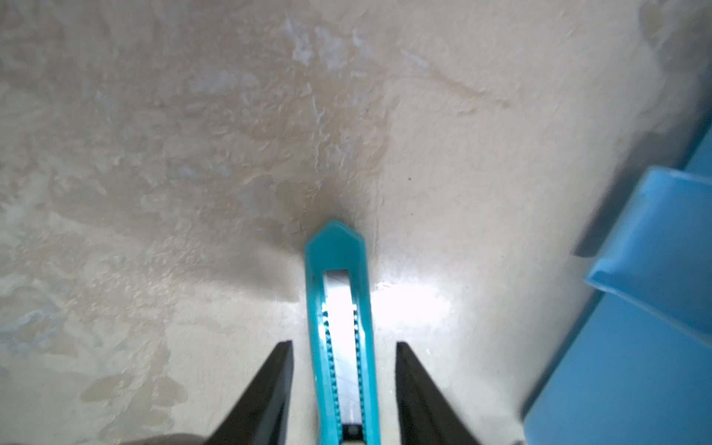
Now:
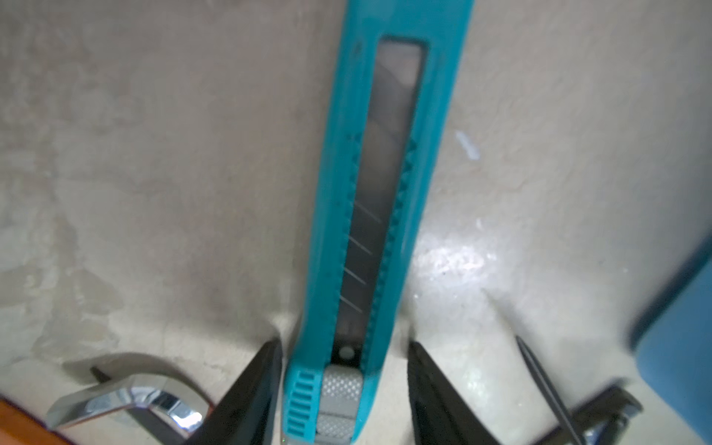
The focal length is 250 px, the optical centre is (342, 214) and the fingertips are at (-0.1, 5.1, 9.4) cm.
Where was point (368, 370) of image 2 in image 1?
[368, 443]
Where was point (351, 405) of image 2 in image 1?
out of view
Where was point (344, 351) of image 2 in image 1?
[351, 429]
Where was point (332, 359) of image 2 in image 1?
[343, 437]
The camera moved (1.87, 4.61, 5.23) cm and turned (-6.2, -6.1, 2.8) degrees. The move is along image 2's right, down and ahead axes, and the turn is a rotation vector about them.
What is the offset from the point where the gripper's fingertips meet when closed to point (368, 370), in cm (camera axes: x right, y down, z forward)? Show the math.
In image 1: (368, 443)
Lens distortion: small, but non-square pixels can throw off triangulation
Depth by eye ≈ 8.5 cm
Right of the camera ≈ 0.9 cm
Down from the camera ≈ 5.0 cm
Offset = (right, down, depth) - fingertips = (0.9, 5.0, 8.5) - (-0.1, 5.1, 9.4) = (1.0, -0.1, -0.9) cm
Is that point where the fingertips would close? yes
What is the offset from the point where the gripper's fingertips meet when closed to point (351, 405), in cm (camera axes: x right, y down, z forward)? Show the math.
In image 1: out of view, so can't triangulate
Depth by eye ≈ 8.7 cm
Right of the camera ≈ 0.3 cm
Down from the camera ≈ 6.2 cm
Offset = (right, down, depth) - fingertips = (0.3, 6.2, 8.7) - (-0.1, 5.1, 9.4) = (0.4, 1.1, -0.7) cm
Is that point where the fingertips would close? yes
